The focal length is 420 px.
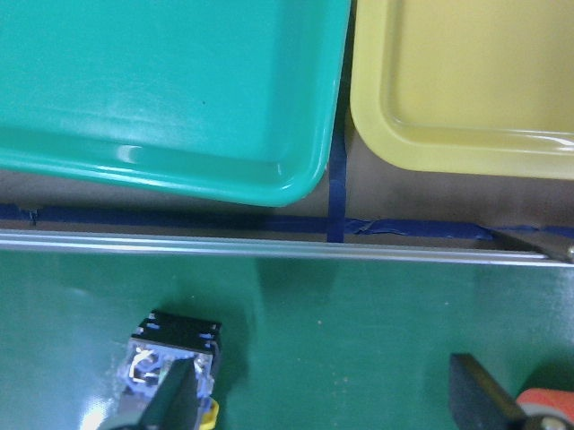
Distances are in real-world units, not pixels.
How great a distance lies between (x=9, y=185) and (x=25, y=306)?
0.094 m

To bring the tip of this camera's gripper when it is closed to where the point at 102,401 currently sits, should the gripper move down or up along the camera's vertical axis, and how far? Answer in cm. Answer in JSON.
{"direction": "down", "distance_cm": 3.0}

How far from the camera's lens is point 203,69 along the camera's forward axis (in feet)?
0.749

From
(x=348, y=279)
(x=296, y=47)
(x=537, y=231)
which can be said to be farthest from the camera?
(x=537, y=231)

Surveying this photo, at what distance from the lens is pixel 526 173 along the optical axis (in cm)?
21.1

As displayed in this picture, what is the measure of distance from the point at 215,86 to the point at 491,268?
16.6cm

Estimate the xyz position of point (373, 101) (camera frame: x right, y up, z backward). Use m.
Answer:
(0.042, 0.056, -0.207)

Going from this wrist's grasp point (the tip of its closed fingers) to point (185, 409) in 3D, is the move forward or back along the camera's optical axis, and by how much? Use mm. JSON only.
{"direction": "back", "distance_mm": 29}

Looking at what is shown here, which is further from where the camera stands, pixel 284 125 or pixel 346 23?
pixel 284 125

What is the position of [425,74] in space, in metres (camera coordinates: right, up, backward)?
(0.075, 0.077, -0.229)

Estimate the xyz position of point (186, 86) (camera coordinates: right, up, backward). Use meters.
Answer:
(-0.056, 0.071, -0.230)

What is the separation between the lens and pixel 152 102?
23.2 centimetres

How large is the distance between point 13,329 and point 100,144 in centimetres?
10.4

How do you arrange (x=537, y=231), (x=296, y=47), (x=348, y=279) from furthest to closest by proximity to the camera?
1. (x=537, y=231)
2. (x=296, y=47)
3. (x=348, y=279)

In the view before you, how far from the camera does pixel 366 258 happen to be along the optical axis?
181 mm

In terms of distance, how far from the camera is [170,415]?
0.379 ft

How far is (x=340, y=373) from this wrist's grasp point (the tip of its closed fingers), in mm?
36

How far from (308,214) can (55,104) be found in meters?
0.156

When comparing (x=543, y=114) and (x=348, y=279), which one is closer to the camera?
(x=348, y=279)

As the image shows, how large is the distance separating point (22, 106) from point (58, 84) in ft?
0.080

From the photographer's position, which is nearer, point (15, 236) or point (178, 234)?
point (15, 236)

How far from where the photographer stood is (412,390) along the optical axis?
0.191 meters

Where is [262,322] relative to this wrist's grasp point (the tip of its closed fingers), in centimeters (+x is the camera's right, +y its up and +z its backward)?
(-2.4, 1.0, -2.7)

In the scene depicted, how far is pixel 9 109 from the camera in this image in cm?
23.3

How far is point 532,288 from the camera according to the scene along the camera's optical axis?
18.2 cm

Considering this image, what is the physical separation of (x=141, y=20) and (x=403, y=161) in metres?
0.158

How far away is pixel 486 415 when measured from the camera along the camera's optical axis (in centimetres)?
11.7
